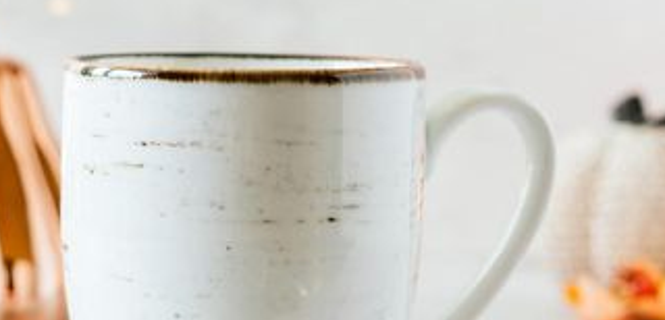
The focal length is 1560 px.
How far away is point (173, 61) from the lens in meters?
0.60

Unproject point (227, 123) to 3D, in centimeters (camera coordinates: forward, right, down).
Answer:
(49, -3, -1)

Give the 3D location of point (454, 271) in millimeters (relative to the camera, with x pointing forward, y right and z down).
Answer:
(1069, 83, 76)

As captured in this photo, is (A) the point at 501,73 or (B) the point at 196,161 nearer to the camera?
(B) the point at 196,161

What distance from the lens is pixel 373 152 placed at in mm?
513

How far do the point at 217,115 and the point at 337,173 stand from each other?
1.7 inches

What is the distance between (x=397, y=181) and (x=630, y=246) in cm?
46

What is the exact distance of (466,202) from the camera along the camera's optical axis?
44.3 inches

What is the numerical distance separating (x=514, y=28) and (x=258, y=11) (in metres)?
0.18

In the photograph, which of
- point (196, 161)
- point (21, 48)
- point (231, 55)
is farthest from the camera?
point (21, 48)

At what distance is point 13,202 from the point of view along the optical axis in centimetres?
75

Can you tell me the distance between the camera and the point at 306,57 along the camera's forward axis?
0.59 metres

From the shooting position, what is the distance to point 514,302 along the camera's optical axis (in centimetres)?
96

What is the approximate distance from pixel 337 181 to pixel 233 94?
1.8 inches

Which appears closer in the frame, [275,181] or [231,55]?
[275,181]

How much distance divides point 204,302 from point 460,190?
2.08ft

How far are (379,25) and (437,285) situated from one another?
191mm

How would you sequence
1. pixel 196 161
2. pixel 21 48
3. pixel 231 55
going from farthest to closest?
pixel 21 48
pixel 231 55
pixel 196 161

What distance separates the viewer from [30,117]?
0.78 m

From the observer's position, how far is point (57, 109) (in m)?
1.07

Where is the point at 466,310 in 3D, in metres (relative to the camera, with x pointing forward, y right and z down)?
(0.58, 0.05, 0.06)

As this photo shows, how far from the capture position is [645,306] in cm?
88
